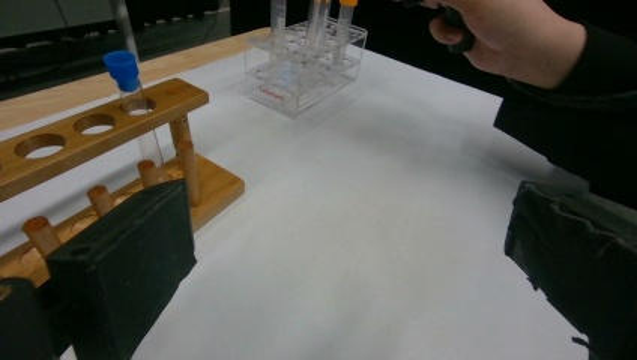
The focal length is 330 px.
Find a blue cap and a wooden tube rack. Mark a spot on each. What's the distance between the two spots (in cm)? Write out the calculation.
Blue cap: pixel (120, 62), depth ≈ 18.9 cm
Wooden tube rack: pixel (176, 98), depth ≈ 23.1 cm
Difference in the image plane ≈ 1.8 cm
Depth difference = 23.1 - 18.9 = 4.2 cm
Total distance = sqrt(difference in the image plane^2 + depth difference^2) = sqrt(1.8^2 + 4.2^2) = 4.6 cm
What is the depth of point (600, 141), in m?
0.295
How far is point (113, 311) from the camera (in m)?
0.059
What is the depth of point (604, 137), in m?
0.290
